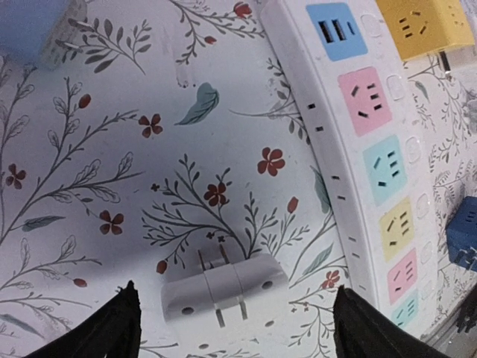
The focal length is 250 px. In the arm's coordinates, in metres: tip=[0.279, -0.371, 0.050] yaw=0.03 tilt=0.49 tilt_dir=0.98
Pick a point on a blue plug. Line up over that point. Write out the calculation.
Blue plug: at (37, 33)
Where the gripper would land: (225, 284)
Gap right in the picture ≈ -0.104 m
Gap up in the picture ≈ 0.132 m
Picture right, in the arm's axes = (cos(yaw), sin(yaw)) = (cos(0.03), sin(0.03)) = (1.000, 0.030)
Picture up, in the arm's axes = (-sin(yaw), cos(yaw)) = (-0.030, 1.000)
Move = gap right × picture right + gap up × picture up = -0.104 × (1.000, 0.030) + 0.132 × (-0.030, 1.000) = (-0.108, 0.129) m
New position = tip + move = (0.279, -0.371) + (-0.108, 0.129) = (0.171, -0.242) m
Distance to move = √((-0.108)² + 0.129²) = 0.168 m
Lined up before the move (within 0.02 m)? 0.168 ≥ 0.02, so no
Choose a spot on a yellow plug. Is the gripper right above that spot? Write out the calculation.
Yellow plug: at (425, 26)
Where the gripper would land: (225, 284)
Gap right in the picture ≈ 0.139 m
Gap up in the picture ≈ 0.155 m
Picture right, in the arm's axes = (cos(yaw), sin(yaw)) = (cos(0.03), sin(0.03)) = (1.000, 0.030)
Picture up, in the arm's axes = (-sin(yaw), cos(yaw)) = (-0.030, 1.000)
Move = gap right × picture right + gap up × picture up = 0.139 × (1.000, 0.030) + 0.155 × (-0.030, 1.000) = (0.134, 0.159) m
New position = tip + move = (0.279, -0.371) + (0.134, 0.159) = (0.413, -0.212) m
Distance to move = √(0.134² + 0.159²) = 0.208 m
Lined up (within 0.02 m)? 0.208 ≥ 0.02, so no
